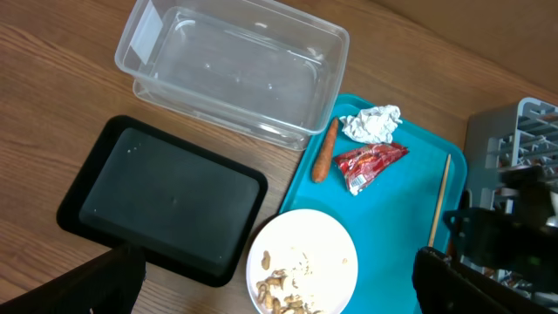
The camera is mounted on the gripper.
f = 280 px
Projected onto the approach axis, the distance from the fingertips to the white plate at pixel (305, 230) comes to 300 millimeters.
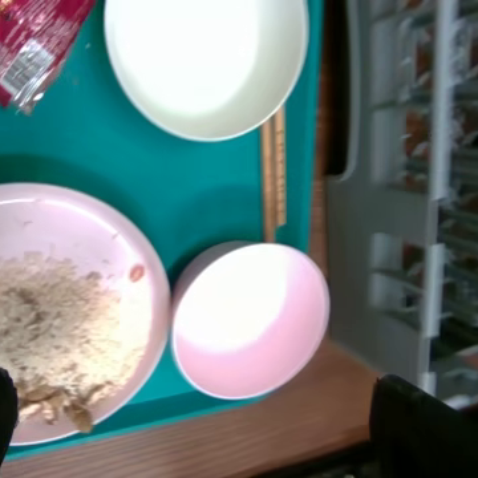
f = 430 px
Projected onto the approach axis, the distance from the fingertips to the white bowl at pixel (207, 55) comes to 216 millimeters.
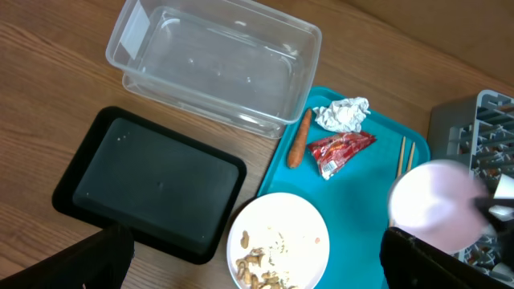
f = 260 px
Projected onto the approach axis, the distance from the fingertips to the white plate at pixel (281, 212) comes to 306 millimeters.
